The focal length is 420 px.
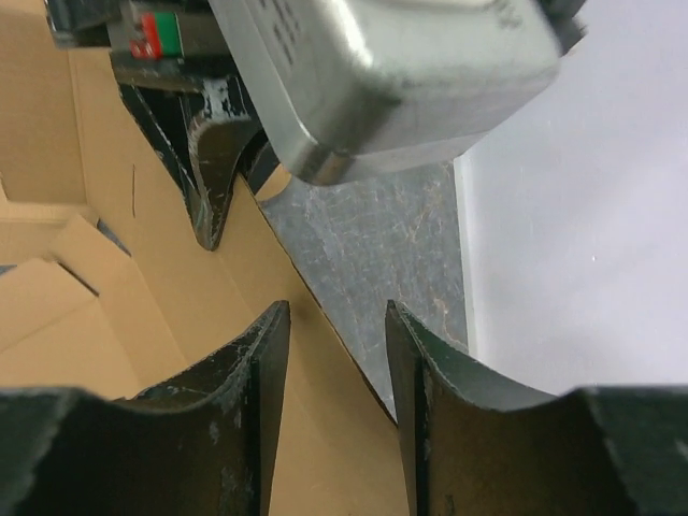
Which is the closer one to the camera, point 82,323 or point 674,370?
point 82,323

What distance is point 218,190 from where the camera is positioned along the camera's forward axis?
155 mm

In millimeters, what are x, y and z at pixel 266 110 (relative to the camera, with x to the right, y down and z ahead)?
(-13, -26, 73)

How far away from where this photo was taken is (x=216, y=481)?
64mm

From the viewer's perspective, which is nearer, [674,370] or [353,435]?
[353,435]

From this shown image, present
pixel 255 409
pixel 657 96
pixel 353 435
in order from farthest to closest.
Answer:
pixel 657 96
pixel 353 435
pixel 255 409

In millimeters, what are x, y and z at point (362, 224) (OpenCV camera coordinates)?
(30, -49, 603)

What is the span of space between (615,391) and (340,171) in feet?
0.159

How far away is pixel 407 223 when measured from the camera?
0.644m

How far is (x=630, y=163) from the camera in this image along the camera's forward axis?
50.1cm

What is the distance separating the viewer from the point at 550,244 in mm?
595

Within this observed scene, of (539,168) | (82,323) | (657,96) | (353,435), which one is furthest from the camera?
(539,168)

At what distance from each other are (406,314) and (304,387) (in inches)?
2.52

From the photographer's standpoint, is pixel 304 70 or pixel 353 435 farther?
pixel 353 435

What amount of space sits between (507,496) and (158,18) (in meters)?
0.105

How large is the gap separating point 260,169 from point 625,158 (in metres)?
0.518

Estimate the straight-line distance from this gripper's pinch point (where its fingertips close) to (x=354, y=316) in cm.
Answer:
44.3

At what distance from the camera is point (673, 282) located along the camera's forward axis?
0.470 m

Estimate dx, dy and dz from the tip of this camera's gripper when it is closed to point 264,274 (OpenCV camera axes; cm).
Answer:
(-2.9, -1.2, 2.3)

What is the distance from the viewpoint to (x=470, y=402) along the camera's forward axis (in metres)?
0.062

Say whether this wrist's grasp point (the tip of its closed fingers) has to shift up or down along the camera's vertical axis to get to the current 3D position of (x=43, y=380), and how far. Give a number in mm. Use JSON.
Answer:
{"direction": "down", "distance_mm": 94}

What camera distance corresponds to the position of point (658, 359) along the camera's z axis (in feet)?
1.597

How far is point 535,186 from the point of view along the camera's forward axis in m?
0.609

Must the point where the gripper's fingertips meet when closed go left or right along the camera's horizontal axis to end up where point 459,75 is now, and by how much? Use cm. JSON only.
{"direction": "right", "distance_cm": 1.7}

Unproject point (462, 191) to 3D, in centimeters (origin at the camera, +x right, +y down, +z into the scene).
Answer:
(20.2, -11.2, 70.5)

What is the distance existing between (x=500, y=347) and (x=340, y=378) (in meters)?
0.597

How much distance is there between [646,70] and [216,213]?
54.6cm
